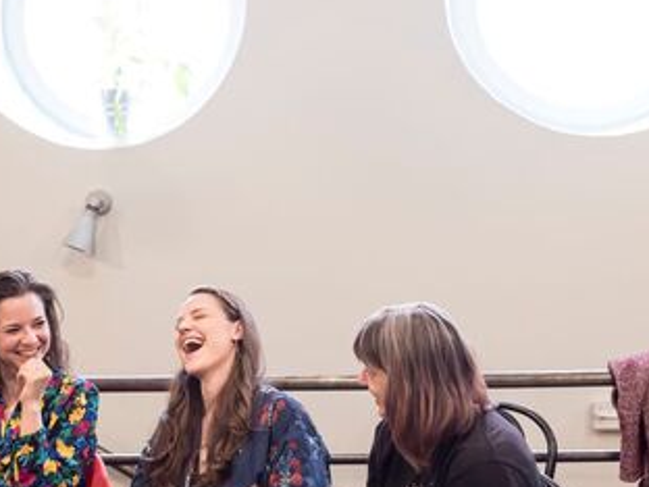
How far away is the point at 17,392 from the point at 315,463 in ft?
2.66

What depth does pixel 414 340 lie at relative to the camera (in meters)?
2.37

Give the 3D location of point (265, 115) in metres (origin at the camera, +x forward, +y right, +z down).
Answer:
(4.64, -0.24, -0.51)

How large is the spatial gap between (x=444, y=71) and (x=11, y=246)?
1.90 metres

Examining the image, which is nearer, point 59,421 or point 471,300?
point 59,421

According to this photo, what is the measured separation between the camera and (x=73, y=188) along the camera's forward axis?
477cm

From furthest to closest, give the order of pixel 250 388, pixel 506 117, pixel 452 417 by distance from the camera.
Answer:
pixel 506 117
pixel 250 388
pixel 452 417

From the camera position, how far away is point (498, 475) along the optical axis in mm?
2246

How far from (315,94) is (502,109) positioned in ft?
2.42

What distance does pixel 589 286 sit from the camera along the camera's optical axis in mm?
4573

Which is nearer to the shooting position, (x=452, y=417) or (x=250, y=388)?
(x=452, y=417)

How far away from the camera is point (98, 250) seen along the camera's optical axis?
4.77 meters

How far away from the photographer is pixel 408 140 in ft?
15.0

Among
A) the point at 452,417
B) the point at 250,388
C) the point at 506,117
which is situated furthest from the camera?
the point at 506,117

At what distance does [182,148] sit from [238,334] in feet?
6.69

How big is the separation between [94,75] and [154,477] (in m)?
2.89

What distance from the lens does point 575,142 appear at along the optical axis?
4.53m

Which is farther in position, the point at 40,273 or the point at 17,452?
the point at 40,273

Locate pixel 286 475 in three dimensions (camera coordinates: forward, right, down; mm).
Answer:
(2621, -85, 515)

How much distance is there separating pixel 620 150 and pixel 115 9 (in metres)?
2.31

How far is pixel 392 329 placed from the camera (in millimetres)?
2385

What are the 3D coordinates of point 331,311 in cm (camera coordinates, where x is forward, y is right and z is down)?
(467, 3, 27)

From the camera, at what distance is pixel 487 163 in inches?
180
